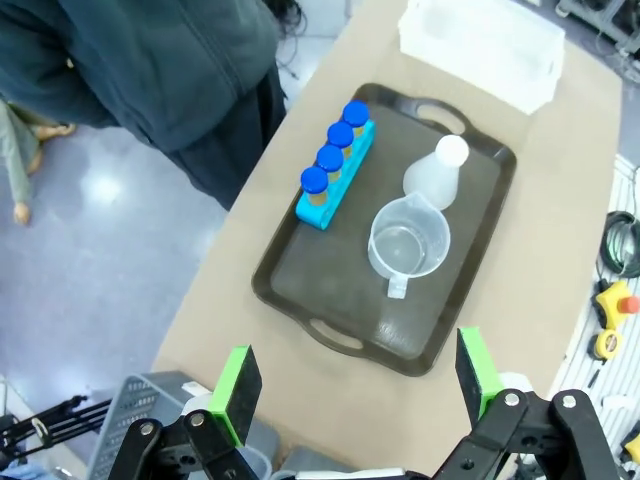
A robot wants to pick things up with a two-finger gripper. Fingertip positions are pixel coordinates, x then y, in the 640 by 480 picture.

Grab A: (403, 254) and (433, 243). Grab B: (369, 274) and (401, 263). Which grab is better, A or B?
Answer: B

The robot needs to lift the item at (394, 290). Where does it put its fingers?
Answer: [[374, 277], [400, 264]]

